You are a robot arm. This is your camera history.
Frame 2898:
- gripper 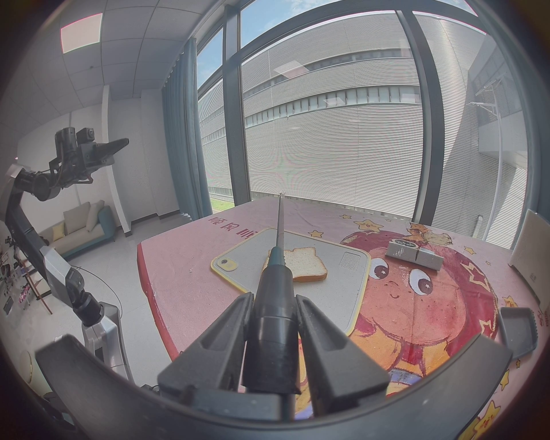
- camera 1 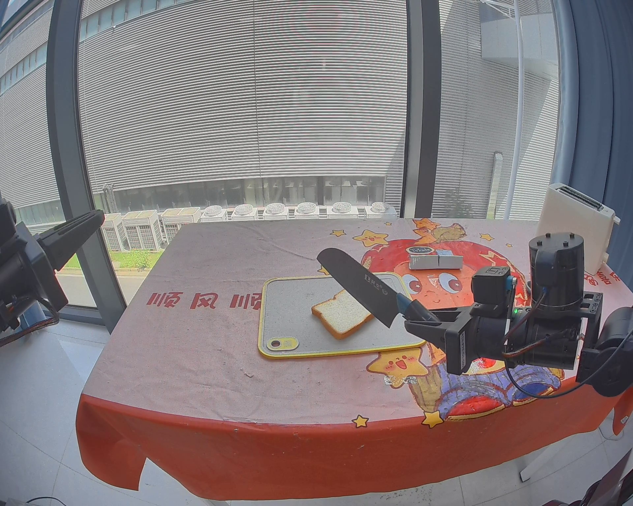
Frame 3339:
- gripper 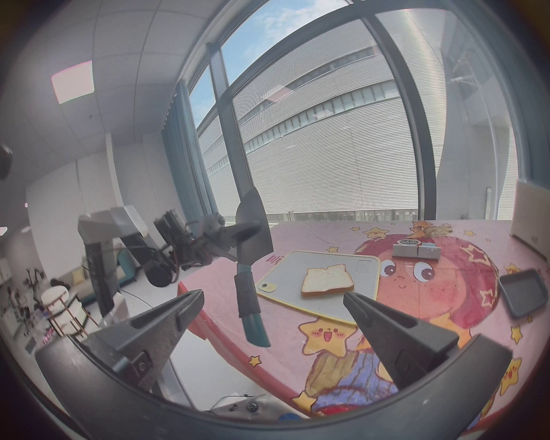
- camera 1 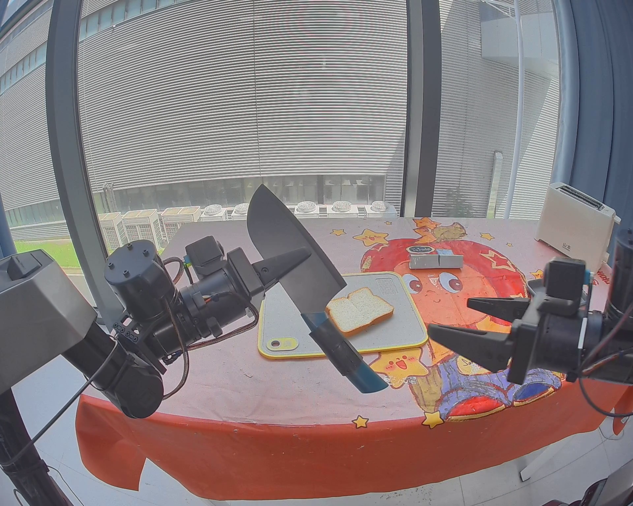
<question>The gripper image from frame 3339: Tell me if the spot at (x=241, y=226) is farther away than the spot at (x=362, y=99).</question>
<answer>No</answer>
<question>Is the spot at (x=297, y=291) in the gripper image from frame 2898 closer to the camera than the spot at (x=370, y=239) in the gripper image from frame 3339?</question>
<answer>Yes</answer>
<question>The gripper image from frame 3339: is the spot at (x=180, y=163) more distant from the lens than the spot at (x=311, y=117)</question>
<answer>Yes</answer>
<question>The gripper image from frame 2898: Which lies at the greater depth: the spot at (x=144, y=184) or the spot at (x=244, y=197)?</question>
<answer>spot at (x=144, y=184)</answer>
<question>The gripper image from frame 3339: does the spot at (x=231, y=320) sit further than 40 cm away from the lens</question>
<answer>No</answer>
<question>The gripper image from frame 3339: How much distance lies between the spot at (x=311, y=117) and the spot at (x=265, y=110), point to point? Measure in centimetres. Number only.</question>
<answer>44</answer>
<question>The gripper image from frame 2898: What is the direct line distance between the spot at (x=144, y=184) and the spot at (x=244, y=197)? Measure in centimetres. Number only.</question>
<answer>250</answer>
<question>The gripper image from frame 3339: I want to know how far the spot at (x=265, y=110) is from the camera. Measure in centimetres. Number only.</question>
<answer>107</answer>
